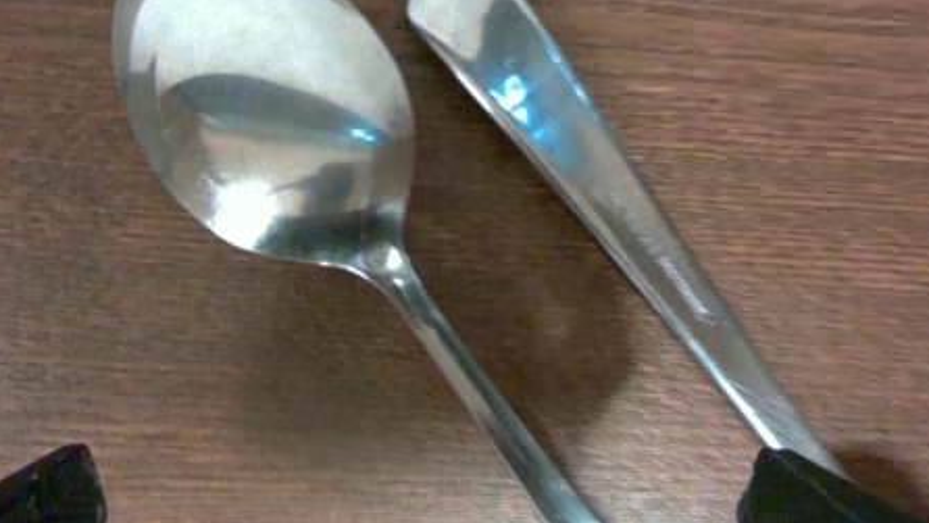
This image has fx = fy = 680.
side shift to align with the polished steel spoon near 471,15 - 0.3 inches right
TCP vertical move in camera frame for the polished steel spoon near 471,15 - up
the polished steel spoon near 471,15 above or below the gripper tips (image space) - above
